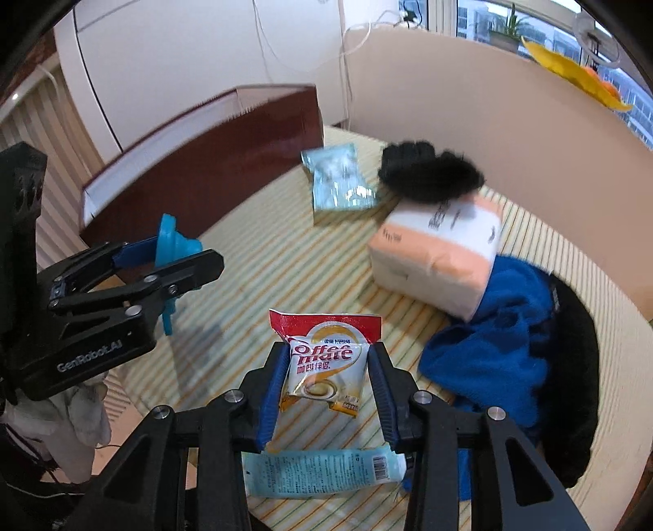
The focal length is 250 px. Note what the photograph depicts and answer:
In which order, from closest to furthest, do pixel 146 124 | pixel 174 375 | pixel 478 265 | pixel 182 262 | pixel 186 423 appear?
pixel 186 423, pixel 182 262, pixel 478 265, pixel 174 375, pixel 146 124

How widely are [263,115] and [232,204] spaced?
106mm

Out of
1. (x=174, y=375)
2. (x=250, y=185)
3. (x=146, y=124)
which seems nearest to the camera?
(x=174, y=375)

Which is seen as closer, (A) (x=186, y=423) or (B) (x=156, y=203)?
(A) (x=186, y=423)

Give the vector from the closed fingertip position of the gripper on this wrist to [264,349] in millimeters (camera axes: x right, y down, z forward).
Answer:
(-48, 10, 47)

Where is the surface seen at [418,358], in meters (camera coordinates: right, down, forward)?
(0.062, 0.051, 0.162)

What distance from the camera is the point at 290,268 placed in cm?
21.3

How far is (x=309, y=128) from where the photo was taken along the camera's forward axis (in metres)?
0.28

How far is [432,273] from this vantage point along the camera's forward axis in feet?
0.48

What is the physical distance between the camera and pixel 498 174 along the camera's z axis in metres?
0.45

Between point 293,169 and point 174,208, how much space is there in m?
0.16

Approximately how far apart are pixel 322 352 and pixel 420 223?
0.372 feet

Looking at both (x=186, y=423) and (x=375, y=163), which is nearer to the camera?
(x=186, y=423)

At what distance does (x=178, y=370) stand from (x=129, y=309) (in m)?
0.12

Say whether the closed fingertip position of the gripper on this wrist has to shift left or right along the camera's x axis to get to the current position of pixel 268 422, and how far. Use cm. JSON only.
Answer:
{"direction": "left", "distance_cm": 2.1}

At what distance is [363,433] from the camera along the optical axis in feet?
0.46

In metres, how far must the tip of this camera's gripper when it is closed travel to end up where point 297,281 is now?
0.09

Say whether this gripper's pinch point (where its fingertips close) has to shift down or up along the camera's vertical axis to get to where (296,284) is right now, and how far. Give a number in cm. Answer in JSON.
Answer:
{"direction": "up", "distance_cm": 3.7}

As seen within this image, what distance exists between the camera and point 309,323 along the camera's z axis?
0.411ft

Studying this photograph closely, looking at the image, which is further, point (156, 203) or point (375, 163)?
point (375, 163)

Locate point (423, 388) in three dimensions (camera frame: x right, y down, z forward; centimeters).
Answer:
(6.3, 6.9, 15.0)

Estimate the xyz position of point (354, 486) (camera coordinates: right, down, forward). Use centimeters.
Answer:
(1.5, 11.3, 10.9)

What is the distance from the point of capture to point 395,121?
0.56 metres

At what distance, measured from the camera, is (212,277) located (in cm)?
13.4

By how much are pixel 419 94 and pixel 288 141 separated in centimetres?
43.1

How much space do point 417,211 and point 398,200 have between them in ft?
0.28

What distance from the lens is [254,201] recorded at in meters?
0.27
